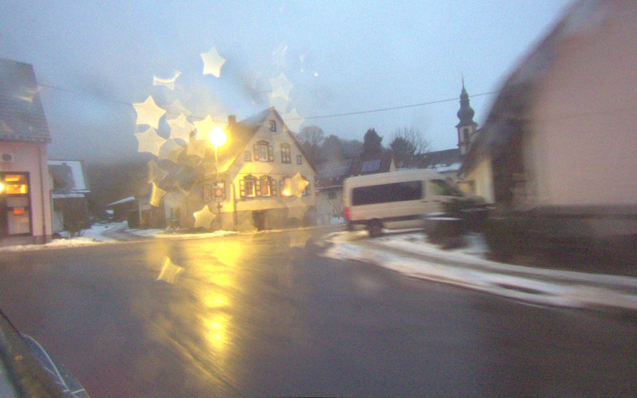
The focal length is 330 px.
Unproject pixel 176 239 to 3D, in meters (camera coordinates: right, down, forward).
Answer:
(-8.75, 2.60, 21.20)

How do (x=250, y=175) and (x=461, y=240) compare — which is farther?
(x=250, y=175)

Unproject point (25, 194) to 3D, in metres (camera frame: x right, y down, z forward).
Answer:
(-16.87, -0.19, 19.38)

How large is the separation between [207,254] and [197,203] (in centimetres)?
1769

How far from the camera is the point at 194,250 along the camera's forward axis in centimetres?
1260

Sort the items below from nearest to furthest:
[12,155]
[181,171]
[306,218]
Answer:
[12,155] → [306,218] → [181,171]

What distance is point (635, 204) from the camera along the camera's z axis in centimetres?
615

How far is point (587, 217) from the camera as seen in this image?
6.25 meters

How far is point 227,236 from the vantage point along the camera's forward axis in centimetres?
2086

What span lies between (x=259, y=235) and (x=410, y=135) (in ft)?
156

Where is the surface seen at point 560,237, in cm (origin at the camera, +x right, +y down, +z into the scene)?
(486, 75, 651)

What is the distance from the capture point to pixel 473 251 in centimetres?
831

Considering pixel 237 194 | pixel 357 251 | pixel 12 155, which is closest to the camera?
pixel 357 251

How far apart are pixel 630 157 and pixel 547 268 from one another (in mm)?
2486

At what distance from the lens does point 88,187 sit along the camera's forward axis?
54.2 metres

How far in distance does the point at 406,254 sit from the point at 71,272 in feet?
28.1

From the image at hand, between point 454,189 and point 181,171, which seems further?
point 181,171

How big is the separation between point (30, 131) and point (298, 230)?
18.2m

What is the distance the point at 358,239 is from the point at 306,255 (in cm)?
414

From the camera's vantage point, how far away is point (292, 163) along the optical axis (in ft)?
93.5

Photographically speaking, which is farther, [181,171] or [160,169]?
[160,169]

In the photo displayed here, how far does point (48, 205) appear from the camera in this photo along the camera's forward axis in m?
16.5

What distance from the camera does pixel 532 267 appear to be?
6812 millimetres
